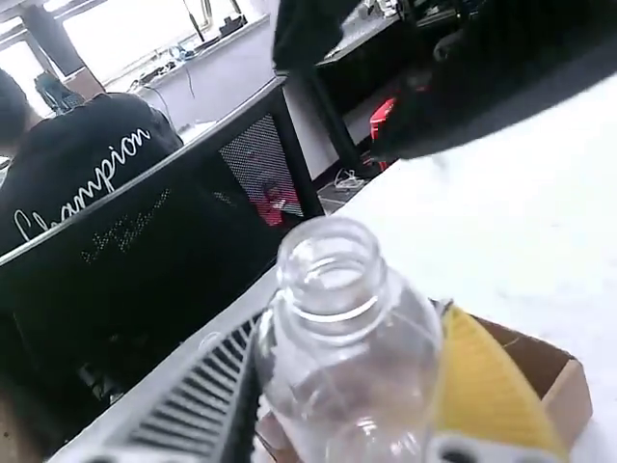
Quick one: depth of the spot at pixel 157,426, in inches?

Approximately 3.1 inches.

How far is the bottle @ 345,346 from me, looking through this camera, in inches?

Approximately 3.6 inches.

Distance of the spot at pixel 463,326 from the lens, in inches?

Approximately 3.8 inches.

